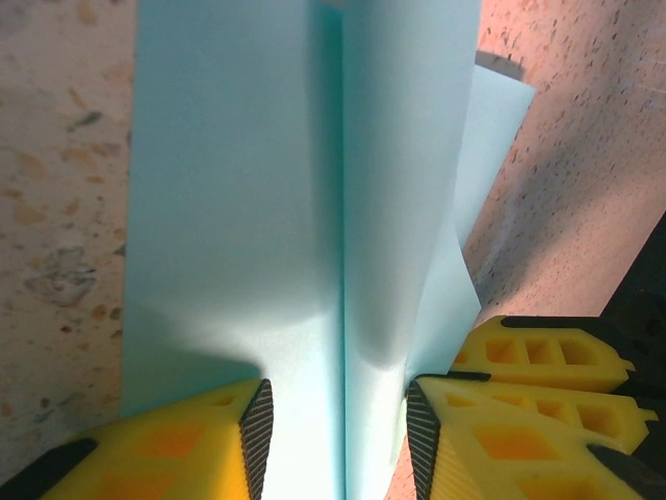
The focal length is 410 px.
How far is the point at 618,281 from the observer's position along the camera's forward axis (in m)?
0.541

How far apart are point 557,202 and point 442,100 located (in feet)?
0.443

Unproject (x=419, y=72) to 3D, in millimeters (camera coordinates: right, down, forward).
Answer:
(15, -30, 67)

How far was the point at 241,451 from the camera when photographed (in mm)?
68

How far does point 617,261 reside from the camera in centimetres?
43.1

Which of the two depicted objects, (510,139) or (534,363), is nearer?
(510,139)

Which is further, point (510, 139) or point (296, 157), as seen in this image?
point (510, 139)

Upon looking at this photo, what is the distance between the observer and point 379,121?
69mm

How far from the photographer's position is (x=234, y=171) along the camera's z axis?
0.061 meters

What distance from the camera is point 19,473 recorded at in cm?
6.1

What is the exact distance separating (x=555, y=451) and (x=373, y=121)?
59 millimetres

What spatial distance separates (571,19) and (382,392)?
114 mm

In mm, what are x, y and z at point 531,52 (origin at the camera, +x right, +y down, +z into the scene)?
(51, -51, 104)

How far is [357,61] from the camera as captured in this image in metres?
0.064

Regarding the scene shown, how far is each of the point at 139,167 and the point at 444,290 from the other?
3.24 inches

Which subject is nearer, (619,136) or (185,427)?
(185,427)

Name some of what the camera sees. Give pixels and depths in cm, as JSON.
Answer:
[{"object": "paper", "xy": [240, 208], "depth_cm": 6.5}]

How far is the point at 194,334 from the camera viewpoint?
7.2cm
